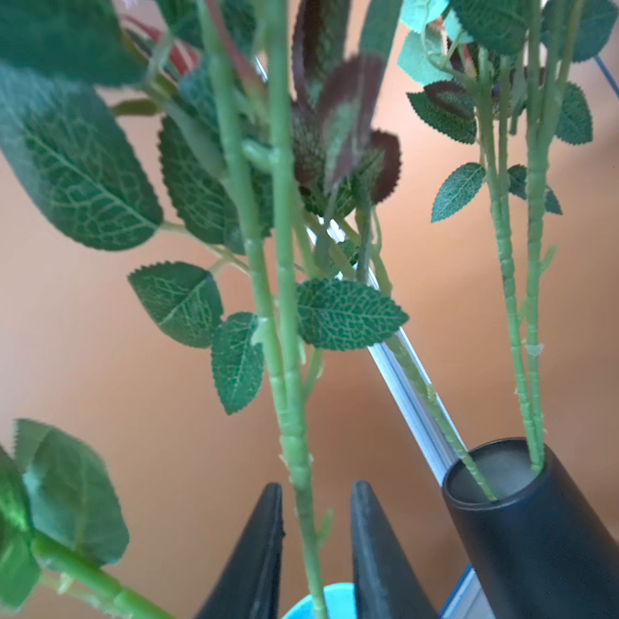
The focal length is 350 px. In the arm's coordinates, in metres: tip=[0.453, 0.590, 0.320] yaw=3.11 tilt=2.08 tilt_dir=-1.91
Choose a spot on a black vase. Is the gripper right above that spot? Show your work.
Black vase: pixel (544, 535)
Spot straight below the gripper: (317, 499)
Error right in the picture ≈ 0.080 m
Error up in the picture ≈ 0.097 m, ignoring height (the point only appears below the landing spot because of the viewpoint)
Picture right, in the arm's axes = (cos(yaw), sin(yaw)) = (cos(3.11), sin(3.11)) = (-1.000, 0.032)
Picture up, in the arm's axes = (-sin(yaw), cos(yaw)) = (-0.032, -1.000)
Move = error right × picture right + error up × picture up = 0.080 × (-1.000, 0.032) + 0.097 × (-0.032, -1.000) = (-0.083, -0.094) m
Goal = tip + move = (0.453, 0.590) + (-0.083, -0.094) = (0.370, 0.496) m
Distance to move = √((-0.083)² + (-0.094)²) = 0.125 m
Lined up (within 0.02 m)? 0.125 ≥ 0.02, so no
